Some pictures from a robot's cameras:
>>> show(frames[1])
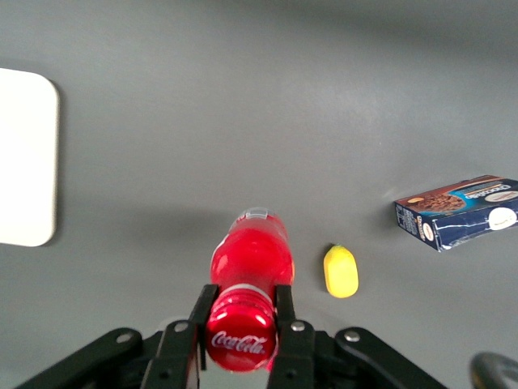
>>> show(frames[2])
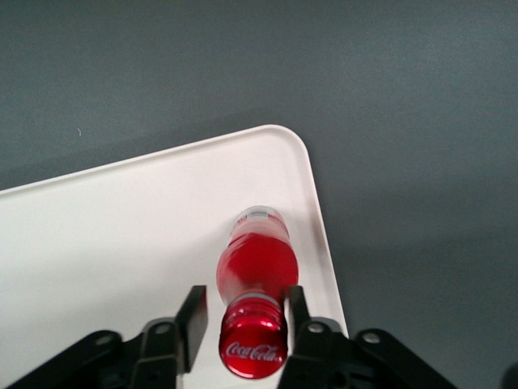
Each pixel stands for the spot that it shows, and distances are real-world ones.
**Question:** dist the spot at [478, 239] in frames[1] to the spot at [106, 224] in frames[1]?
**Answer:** They're about 605 mm apart.

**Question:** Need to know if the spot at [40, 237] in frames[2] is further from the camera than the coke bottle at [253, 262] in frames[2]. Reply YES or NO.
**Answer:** YES.

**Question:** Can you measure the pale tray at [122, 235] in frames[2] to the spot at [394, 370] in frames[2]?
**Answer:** 276 mm

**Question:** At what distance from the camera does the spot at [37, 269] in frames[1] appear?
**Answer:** It's about 514 mm away.

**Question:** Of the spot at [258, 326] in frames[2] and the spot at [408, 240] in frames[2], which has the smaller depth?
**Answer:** The spot at [258, 326] in frames[2] sits closer.

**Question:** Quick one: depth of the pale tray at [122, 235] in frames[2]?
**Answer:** Estimated at 300 mm.

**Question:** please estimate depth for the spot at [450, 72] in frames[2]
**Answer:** It's 288 mm away.

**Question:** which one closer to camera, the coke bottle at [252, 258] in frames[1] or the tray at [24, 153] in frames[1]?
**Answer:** The nearer one is the coke bottle.

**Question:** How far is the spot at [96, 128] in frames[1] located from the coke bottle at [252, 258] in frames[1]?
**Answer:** My estimate is 422 mm.

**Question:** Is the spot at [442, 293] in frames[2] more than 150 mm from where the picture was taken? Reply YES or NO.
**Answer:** YES.

